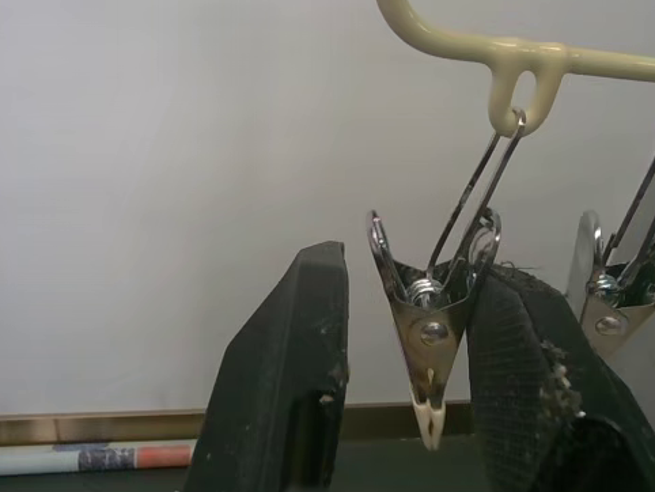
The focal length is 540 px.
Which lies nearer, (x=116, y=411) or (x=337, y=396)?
(x=337, y=396)

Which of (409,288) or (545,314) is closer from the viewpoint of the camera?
(545,314)

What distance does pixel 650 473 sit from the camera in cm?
5.6

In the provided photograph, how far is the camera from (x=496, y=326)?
8.5cm

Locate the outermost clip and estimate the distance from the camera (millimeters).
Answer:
[428,328], 102 millimeters

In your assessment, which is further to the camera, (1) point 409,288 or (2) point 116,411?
(2) point 116,411

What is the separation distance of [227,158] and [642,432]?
686 mm

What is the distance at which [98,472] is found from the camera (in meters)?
0.883

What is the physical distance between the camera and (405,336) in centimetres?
10.8

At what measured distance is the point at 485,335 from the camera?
8.9cm

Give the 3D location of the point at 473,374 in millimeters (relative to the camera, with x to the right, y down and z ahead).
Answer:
(25, 22, 93)

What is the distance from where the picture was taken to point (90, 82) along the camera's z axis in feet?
2.117

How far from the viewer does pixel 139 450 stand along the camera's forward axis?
2.924ft

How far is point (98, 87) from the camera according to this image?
65.0 centimetres

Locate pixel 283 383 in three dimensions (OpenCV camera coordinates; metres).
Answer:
(-0.005, 0.016, 0.064)

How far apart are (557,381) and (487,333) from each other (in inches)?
0.96

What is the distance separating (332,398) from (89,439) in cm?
98.3

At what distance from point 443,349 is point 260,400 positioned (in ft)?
0.165
